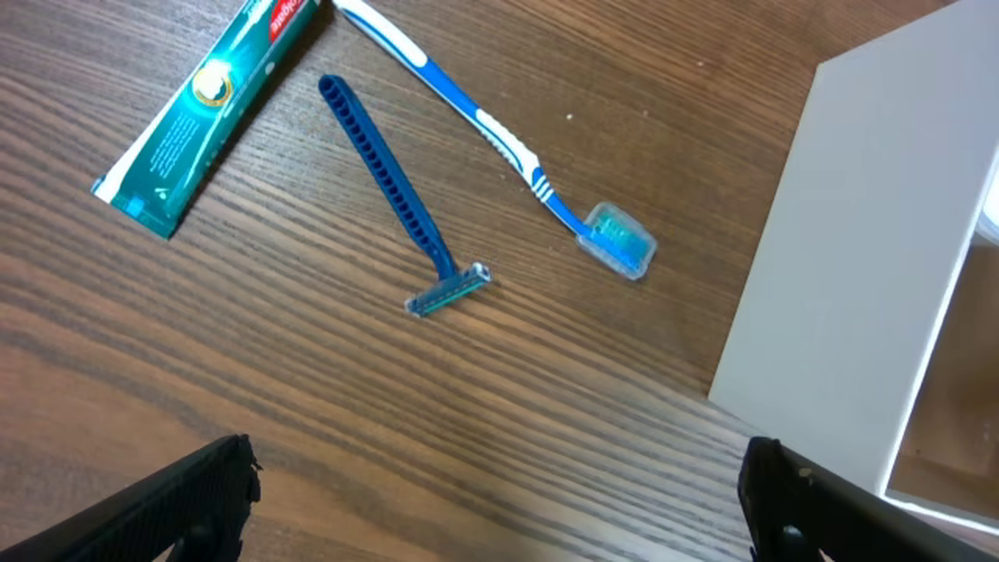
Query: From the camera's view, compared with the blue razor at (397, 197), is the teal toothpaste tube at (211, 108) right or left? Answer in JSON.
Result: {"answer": "left"}
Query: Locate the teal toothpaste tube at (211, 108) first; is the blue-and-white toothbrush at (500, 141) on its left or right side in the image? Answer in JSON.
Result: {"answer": "right"}
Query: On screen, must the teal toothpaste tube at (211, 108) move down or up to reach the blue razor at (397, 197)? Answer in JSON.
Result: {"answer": "down"}
